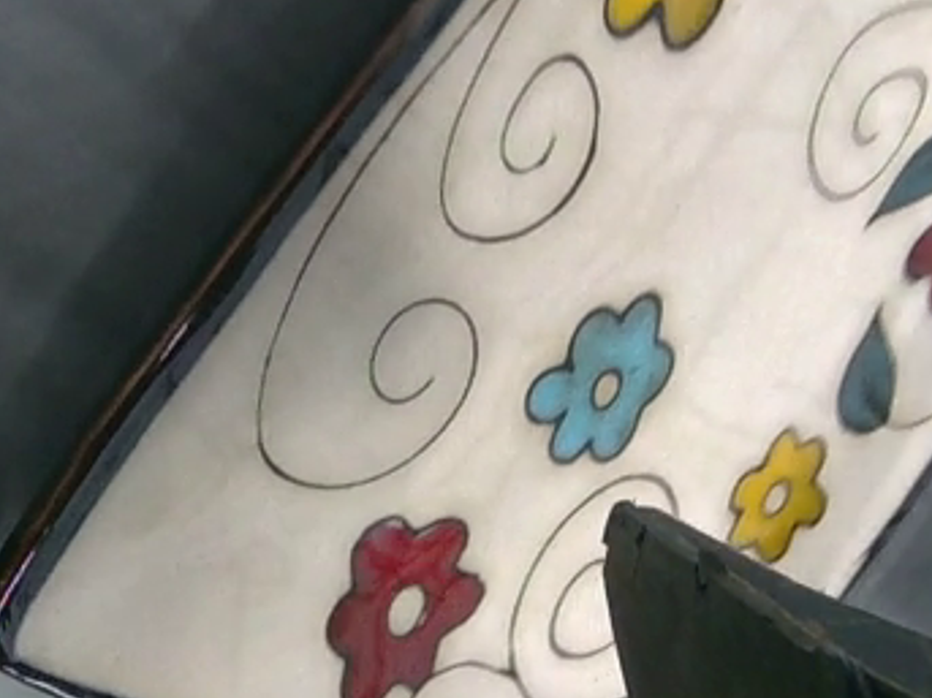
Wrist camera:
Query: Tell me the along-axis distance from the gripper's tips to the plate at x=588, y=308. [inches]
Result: approx. 2.0 inches
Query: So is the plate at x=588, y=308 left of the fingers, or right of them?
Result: right
